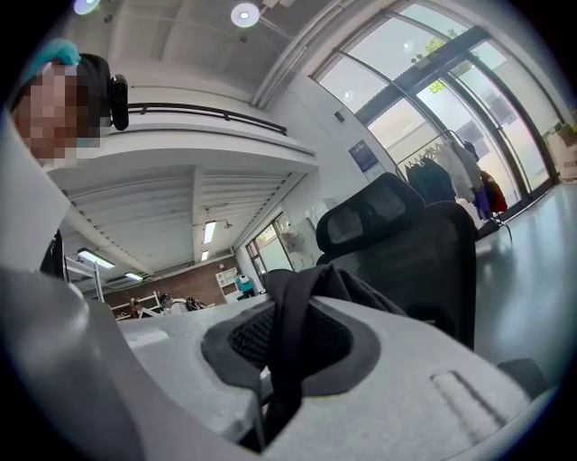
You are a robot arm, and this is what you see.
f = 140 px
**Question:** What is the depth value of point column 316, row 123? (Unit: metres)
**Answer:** The depth is 2.242 metres.

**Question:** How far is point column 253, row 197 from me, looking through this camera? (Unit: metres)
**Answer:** 3.117 metres, roughly.

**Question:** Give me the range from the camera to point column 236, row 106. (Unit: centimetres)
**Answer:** The depth is 240.8 centimetres.

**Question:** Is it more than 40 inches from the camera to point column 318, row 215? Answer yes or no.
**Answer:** Yes.

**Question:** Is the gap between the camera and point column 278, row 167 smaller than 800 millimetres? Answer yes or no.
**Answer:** No.

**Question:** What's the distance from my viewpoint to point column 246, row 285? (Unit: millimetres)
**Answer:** Depth: 4604 millimetres.

